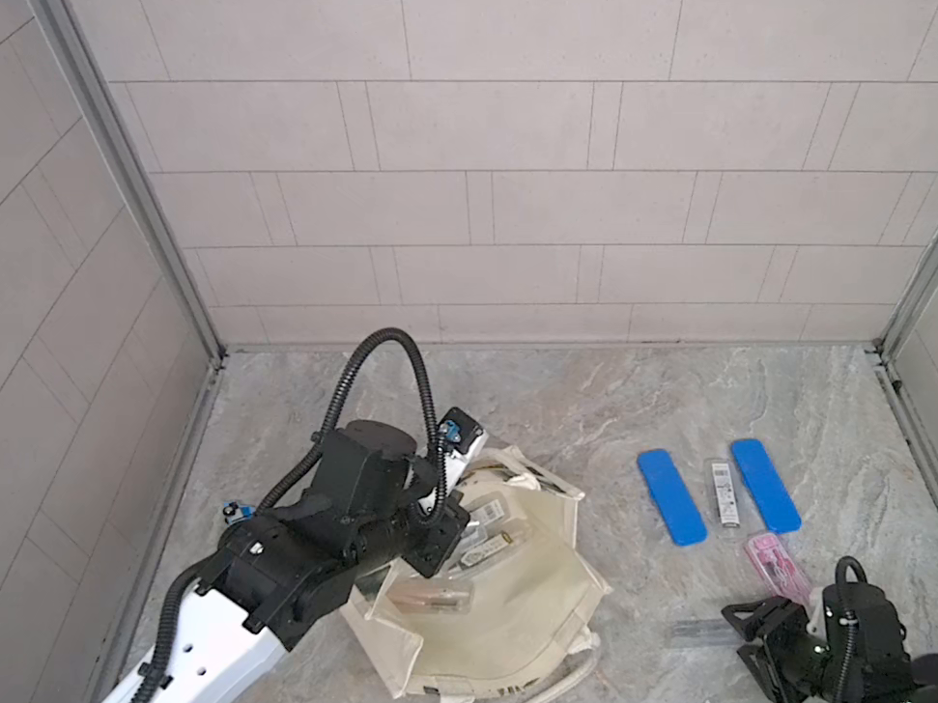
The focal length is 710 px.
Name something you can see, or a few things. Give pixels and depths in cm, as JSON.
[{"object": "cream canvas tote bag", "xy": [504, 632], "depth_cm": 83.2}, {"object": "clear case with pink compass", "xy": [411, 597], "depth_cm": 88.2}]
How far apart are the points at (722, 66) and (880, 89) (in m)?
0.213
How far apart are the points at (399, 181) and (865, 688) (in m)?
0.835
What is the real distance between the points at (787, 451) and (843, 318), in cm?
29.2
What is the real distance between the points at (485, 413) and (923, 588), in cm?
65.5
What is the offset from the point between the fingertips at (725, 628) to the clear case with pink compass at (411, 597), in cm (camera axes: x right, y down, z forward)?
-38.2, -2.8, 3.2
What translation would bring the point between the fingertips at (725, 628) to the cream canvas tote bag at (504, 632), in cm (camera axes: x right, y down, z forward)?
-26.4, 0.0, -1.9
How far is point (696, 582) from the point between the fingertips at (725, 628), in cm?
9.5
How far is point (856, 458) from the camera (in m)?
1.063
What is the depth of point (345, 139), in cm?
96.5
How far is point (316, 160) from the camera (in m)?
0.986
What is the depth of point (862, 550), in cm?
96.9
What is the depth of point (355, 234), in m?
1.085
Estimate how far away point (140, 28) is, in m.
0.852
